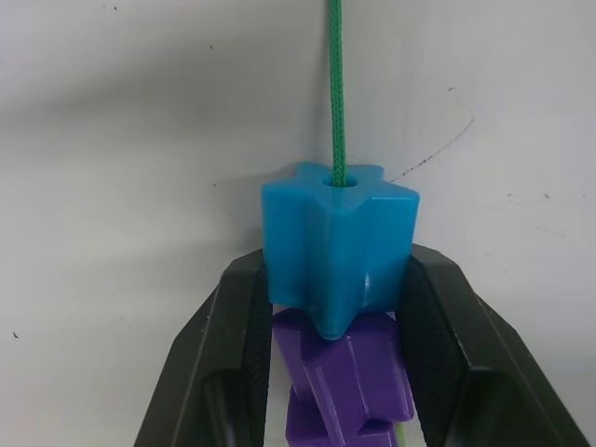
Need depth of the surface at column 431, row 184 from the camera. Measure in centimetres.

About 9.3 cm.

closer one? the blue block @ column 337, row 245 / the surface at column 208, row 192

The blue block @ column 337, row 245, I think.

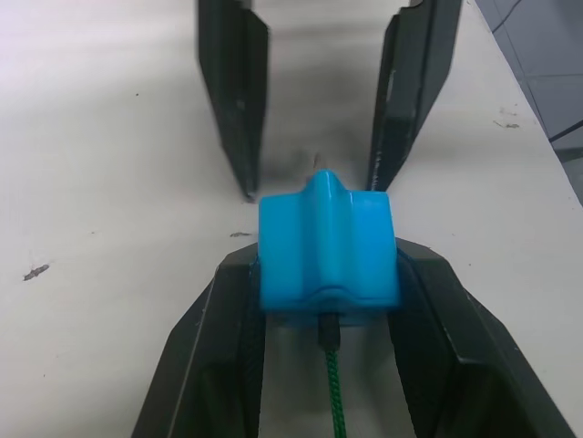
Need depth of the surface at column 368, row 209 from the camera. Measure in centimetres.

About 8.5 cm.

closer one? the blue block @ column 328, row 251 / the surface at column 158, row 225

The blue block @ column 328, row 251, I think.

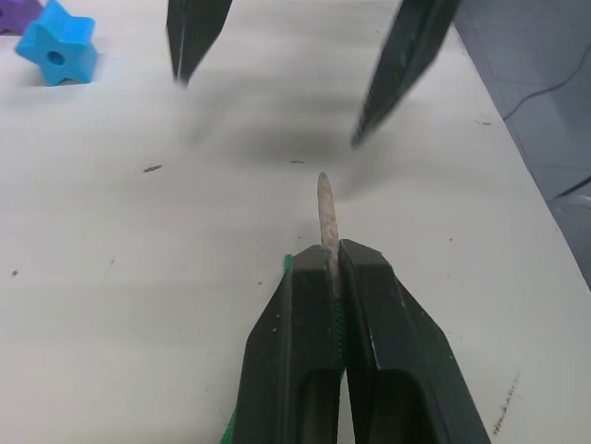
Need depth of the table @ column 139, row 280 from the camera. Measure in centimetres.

About 12.9 cm.

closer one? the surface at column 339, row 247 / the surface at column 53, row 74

The surface at column 339, row 247, I think.

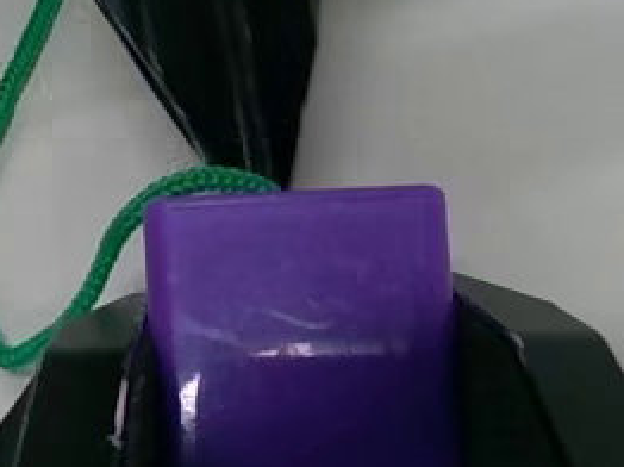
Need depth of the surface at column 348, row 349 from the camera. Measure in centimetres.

About 8.4 cm.

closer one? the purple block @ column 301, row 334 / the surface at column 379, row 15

The purple block @ column 301, row 334, I think.

